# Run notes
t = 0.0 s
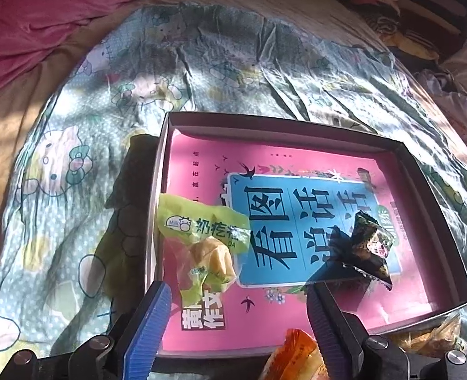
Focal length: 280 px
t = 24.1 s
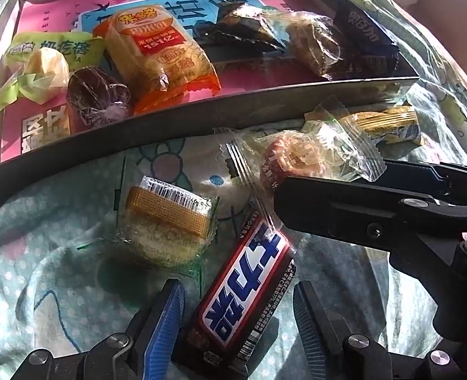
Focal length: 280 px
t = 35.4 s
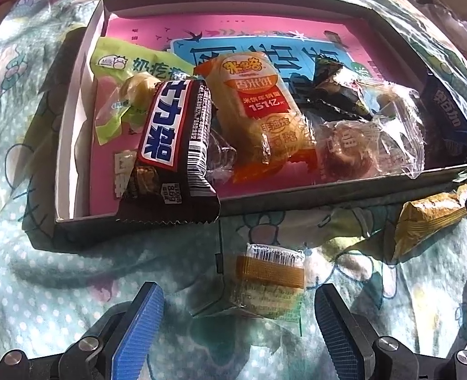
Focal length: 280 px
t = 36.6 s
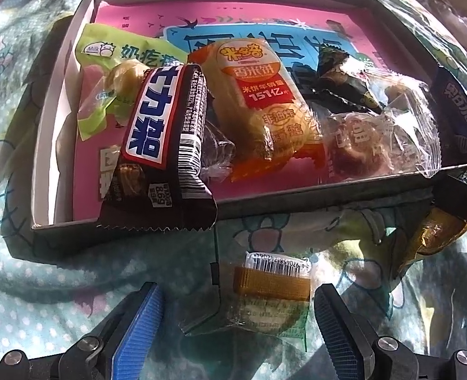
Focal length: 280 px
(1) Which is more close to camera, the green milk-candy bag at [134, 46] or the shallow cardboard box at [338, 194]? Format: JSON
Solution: {"value": "shallow cardboard box"}
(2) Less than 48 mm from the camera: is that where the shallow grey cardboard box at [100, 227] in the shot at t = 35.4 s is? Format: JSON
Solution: {"value": false}
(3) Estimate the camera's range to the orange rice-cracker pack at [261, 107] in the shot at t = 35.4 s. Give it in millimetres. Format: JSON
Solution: {"value_mm": 153}
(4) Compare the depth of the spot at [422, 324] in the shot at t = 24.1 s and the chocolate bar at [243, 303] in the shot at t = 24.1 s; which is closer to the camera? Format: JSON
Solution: {"value": "chocolate bar at [243, 303] in the shot at t = 24.1 s"}
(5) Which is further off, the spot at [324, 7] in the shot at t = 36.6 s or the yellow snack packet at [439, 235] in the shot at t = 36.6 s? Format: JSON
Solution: {"value": "spot at [324, 7] in the shot at t = 36.6 s"}
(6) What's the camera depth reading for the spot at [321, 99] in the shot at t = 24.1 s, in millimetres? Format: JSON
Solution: {"value_mm": 155}
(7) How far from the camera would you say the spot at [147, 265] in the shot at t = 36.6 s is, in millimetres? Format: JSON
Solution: {"value_mm": 109}
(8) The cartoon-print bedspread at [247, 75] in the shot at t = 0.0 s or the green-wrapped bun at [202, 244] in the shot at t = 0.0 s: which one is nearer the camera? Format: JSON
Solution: {"value": "green-wrapped bun"}
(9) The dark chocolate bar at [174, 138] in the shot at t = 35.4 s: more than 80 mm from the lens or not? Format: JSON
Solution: {"value": true}
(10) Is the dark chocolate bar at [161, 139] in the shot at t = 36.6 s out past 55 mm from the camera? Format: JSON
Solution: {"value": true}
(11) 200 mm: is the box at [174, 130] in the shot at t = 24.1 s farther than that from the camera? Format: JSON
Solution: {"value": false}
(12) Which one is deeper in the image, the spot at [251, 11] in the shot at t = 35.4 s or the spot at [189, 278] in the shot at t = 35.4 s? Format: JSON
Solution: {"value": "spot at [251, 11] in the shot at t = 35.4 s"}
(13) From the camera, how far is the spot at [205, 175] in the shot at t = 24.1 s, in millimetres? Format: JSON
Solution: {"value_mm": 144}
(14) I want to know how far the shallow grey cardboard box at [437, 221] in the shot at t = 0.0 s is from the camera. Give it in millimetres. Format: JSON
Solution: {"value_mm": 261}
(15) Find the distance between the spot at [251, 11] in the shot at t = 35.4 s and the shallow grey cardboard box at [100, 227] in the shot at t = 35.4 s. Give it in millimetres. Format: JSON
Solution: {"value_mm": 255}
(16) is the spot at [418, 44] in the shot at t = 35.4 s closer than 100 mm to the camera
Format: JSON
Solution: {"value": false}
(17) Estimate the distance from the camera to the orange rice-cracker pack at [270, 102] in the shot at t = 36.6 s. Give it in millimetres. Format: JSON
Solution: {"value_mm": 134}
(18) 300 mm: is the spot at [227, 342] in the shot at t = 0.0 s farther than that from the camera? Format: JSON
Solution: {"value": false}
